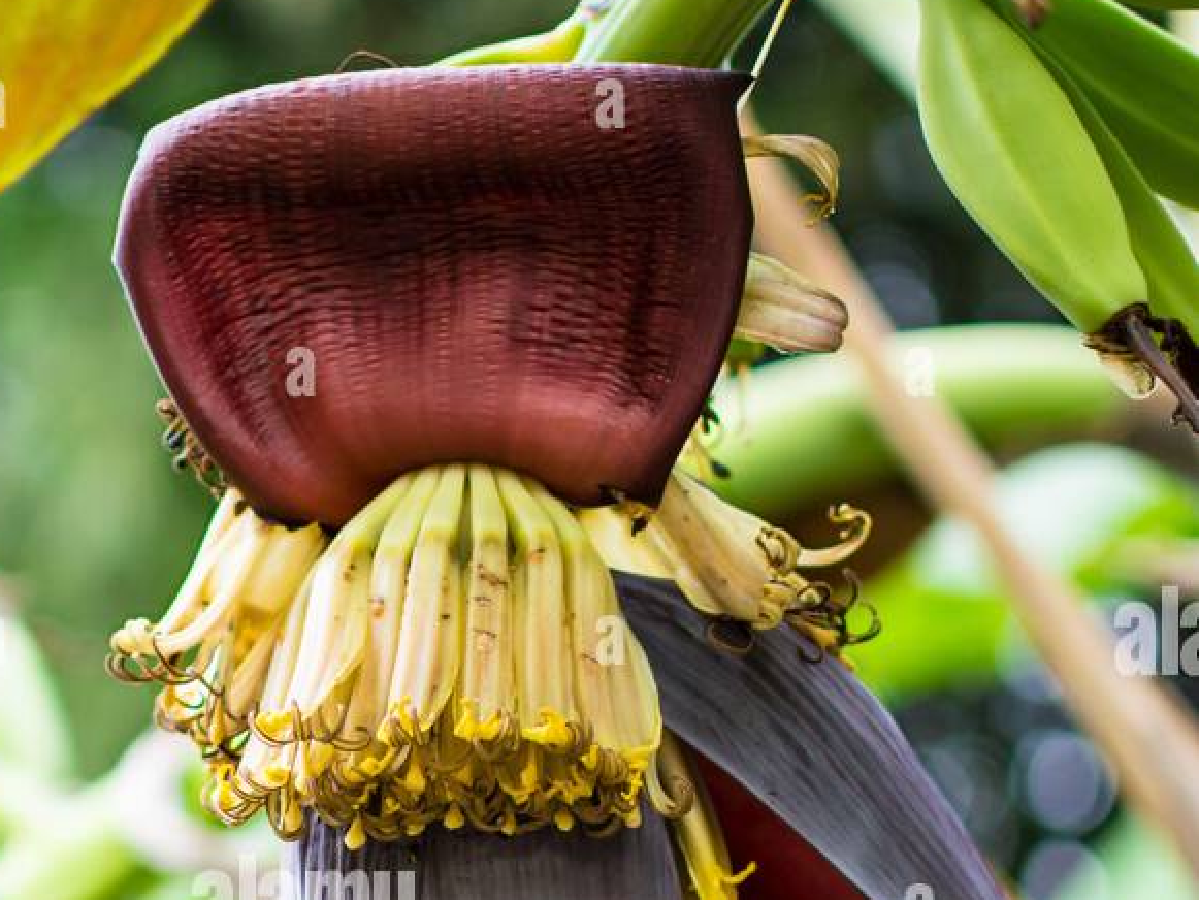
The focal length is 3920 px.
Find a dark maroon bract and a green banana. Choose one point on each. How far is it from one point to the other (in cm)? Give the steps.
Dark maroon bract: at (440, 277), depth ≈ 68.3 cm
Green banana: at (1022, 159), depth ≈ 66.7 cm
Offset across the image ≈ 10.0 cm
Depth offset = 68.3 − 66.7 = 1.6 cm
Total distance = √(offset across the image² + depth offset²) = √(10.0² + 1.6²) = 10.1 cm
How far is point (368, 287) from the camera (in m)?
0.686
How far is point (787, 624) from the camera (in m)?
0.730
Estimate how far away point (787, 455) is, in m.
1.206
